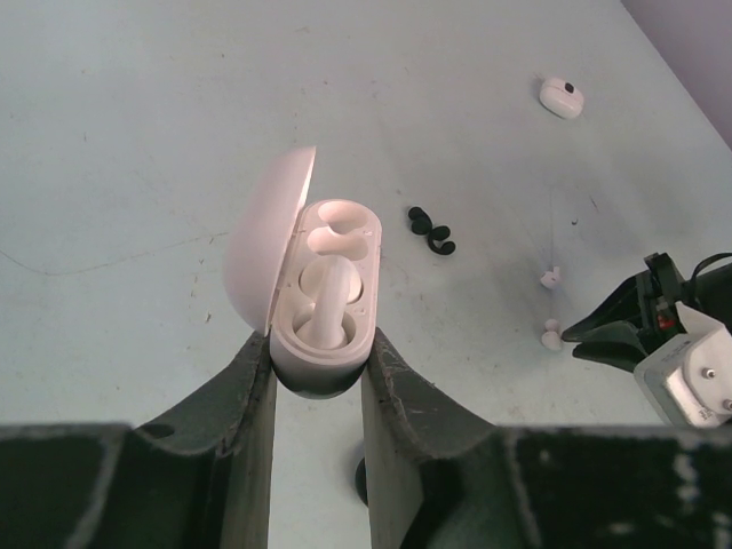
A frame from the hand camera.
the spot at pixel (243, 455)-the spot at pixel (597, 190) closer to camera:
the spot at pixel (243, 455)
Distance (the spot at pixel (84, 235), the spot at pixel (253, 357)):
28 centimeters
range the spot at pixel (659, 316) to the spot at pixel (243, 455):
32 centimeters
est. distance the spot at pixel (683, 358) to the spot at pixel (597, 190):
34 centimeters
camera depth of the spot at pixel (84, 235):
33 centimeters
